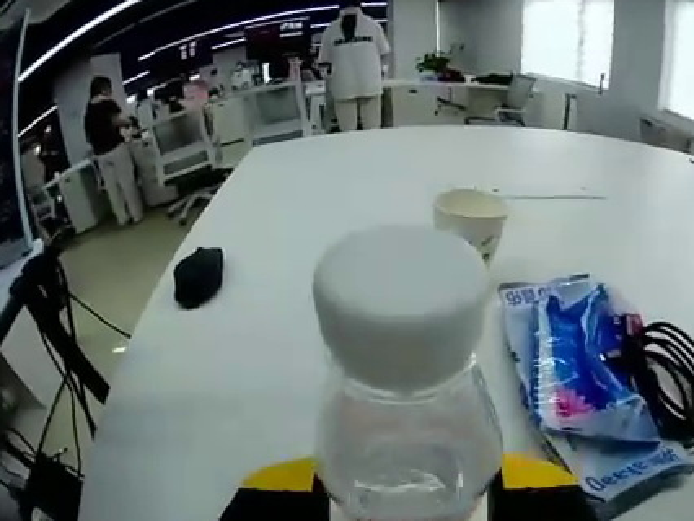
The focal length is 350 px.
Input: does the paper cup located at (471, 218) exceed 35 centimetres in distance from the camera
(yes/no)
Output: No.
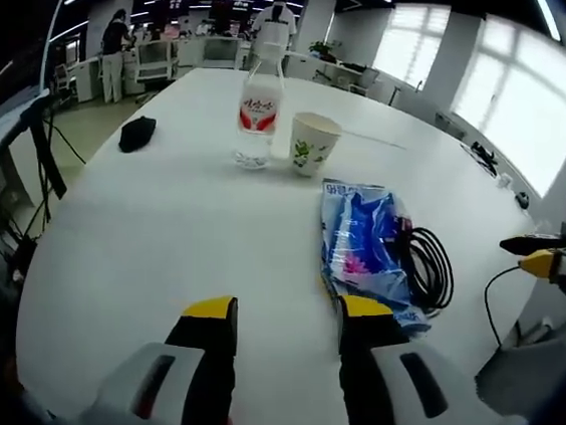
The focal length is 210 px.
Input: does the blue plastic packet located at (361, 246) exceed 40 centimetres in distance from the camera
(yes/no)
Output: No.
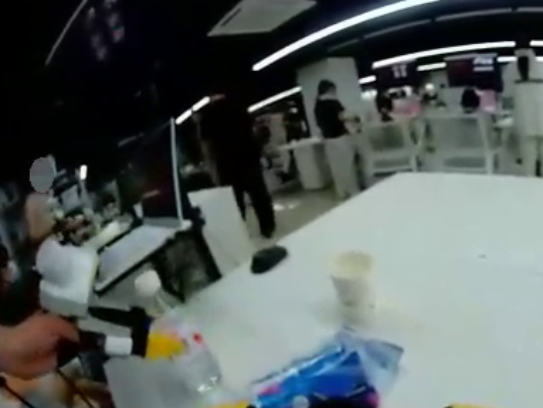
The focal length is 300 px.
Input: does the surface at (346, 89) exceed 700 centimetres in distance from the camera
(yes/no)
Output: No.
